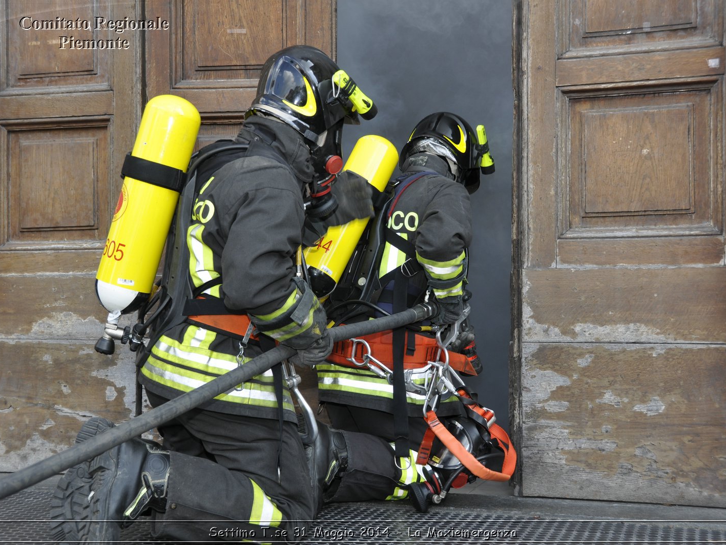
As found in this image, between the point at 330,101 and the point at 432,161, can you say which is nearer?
the point at 330,101

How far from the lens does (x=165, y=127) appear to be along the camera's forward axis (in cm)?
245

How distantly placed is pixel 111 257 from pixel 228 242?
0.60 m

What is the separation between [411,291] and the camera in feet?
9.97

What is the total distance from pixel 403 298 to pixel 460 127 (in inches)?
41.6

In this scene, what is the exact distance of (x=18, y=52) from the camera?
354 centimetres

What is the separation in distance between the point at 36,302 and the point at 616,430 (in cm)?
298

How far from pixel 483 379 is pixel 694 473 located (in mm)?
1729

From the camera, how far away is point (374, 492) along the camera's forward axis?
2873 millimetres

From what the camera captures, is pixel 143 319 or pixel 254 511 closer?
pixel 254 511

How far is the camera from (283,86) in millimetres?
2467

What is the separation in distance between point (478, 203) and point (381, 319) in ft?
6.35

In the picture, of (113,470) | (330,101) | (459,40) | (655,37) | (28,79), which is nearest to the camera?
(113,470)

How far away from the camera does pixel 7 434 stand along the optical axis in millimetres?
3377

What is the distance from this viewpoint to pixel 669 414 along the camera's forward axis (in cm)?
282

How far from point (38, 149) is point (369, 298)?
2.04 metres

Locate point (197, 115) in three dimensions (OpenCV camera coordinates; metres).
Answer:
(-0.66, -0.62, 2.53)

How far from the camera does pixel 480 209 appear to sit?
4401 millimetres

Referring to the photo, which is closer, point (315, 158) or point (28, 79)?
point (315, 158)

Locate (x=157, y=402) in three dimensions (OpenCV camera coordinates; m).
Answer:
(-0.79, 0.50, 2.44)

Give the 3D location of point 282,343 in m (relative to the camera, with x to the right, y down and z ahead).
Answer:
(-0.29, 0.25, 2.29)

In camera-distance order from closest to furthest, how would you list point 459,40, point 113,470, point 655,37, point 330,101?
point 113,470, point 330,101, point 655,37, point 459,40

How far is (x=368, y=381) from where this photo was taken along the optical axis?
295 centimetres
